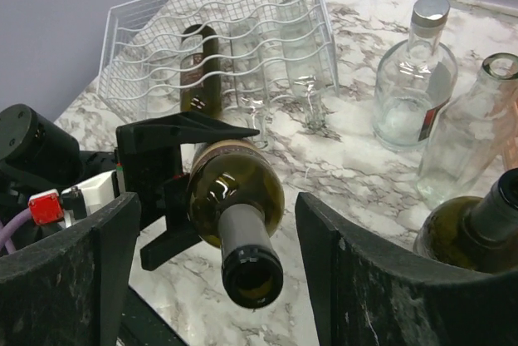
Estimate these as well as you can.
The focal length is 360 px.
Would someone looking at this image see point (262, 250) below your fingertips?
yes
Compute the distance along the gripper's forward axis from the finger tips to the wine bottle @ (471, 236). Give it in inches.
1.7
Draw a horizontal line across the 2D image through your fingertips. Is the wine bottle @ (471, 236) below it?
yes
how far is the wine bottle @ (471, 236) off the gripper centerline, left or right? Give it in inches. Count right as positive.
7.3
